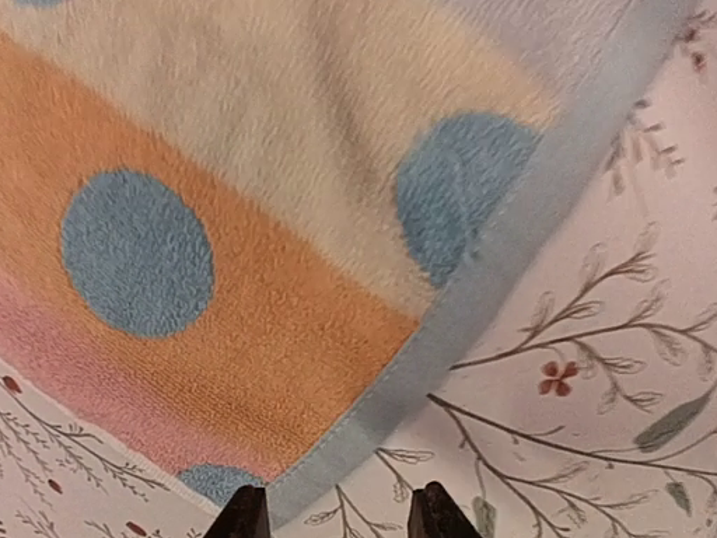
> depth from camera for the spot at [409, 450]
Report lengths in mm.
About 130 millimeters from the camera.
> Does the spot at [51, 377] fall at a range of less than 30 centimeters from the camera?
Yes
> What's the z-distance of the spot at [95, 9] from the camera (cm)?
The camera is 9 centimeters from the spot at [95, 9].
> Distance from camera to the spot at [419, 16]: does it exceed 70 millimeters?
Yes
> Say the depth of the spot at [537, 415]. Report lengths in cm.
About 12 centimeters from the camera.
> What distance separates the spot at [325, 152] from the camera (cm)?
Maybe 10 centimeters.
